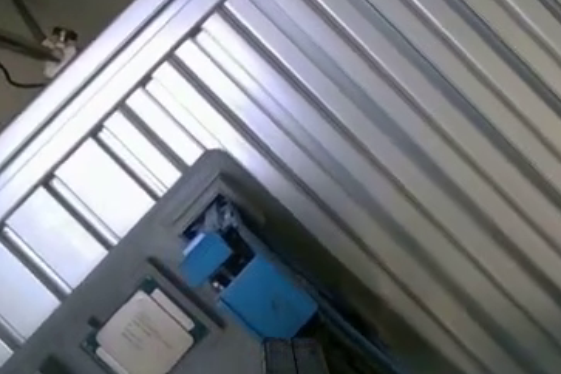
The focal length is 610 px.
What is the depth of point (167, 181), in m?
0.346
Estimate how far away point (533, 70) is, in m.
0.351
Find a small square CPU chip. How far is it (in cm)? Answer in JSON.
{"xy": [146, 333], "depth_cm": 32.3}
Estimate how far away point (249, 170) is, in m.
0.347
